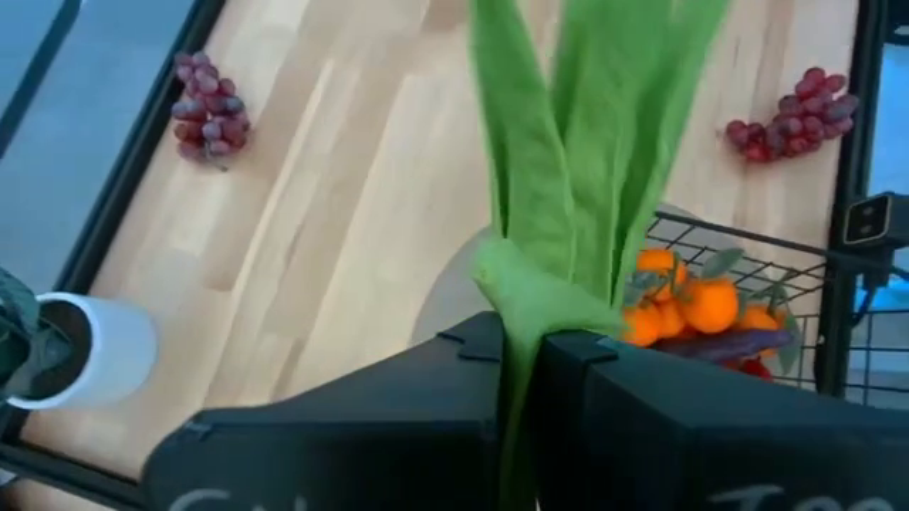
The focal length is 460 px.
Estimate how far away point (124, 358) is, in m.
0.415
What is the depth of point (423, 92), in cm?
51.4
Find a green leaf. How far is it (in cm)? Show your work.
Location: (725, 260)
Edge pixels: (701, 273), (742, 252)
Span in the image = √((742 − 701)² + (273 − 252)²) = 46 px
Actual span ≈ 3.3 cm
Distance = focal length × actual span / span in the image = 460 × 3.3 / 46 = 33.0 cm
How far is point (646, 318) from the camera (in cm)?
36.8
